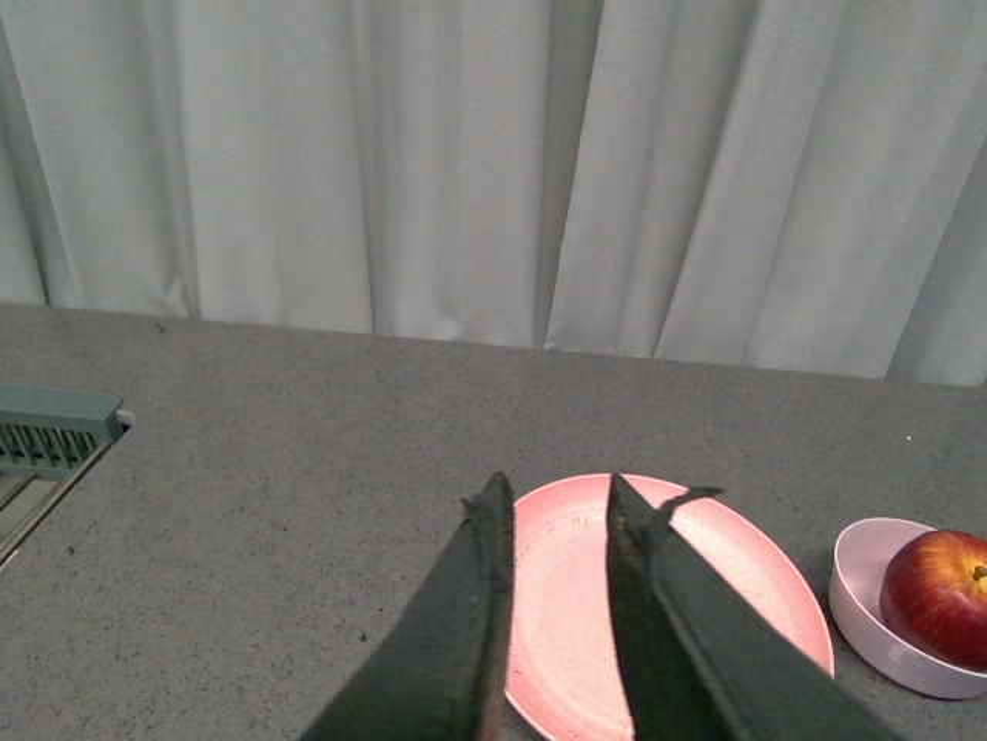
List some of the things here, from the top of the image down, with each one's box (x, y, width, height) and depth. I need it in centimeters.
gray curtain: [0, 0, 987, 384], 57.9 cm
green dish rack: [0, 383, 125, 184], 58.5 cm
pink plate: [506, 474, 328, 267], 36.7 cm
pink bowl: [830, 517, 157, 182], 44.7 cm
red apple: [879, 530, 108, 142], 37.0 cm

